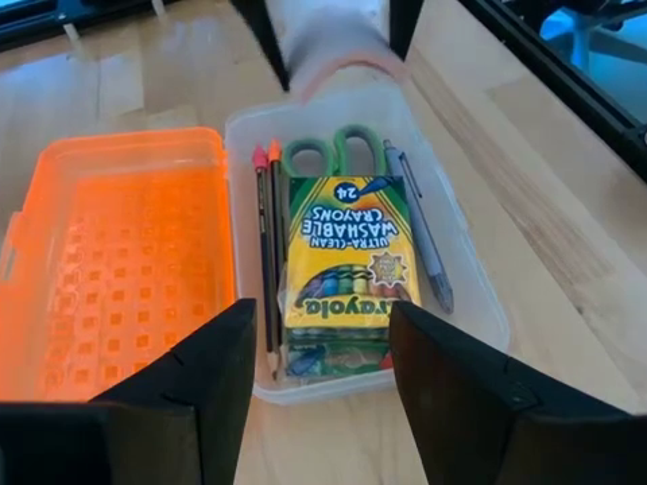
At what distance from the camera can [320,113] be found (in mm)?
336

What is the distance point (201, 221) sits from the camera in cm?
31.0

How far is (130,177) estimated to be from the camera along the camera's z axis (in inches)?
13.14

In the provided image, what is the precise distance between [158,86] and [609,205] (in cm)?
39.1

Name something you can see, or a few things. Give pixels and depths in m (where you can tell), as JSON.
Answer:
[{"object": "yellow-green crayon box", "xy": [352, 263], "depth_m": 0.241}, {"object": "greyish-purple pen", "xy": [419, 221]}]

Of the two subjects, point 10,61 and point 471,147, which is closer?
point 471,147

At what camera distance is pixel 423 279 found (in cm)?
26.9

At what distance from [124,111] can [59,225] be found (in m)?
0.155

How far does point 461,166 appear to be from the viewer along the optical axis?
32.7 centimetres

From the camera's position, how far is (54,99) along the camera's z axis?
0.427m

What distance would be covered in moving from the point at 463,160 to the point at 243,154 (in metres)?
0.164

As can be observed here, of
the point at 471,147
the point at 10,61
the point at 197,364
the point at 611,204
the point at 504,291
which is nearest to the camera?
the point at 197,364

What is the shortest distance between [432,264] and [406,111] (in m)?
0.125

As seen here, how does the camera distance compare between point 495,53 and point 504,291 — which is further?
point 495,53

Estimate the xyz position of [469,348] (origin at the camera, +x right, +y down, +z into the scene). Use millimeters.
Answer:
(26, 19, 80)

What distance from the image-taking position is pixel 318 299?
0.231 m

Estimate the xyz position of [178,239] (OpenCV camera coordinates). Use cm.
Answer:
(-10.3, -0.2, 30.1)

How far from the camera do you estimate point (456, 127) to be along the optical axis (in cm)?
35.1
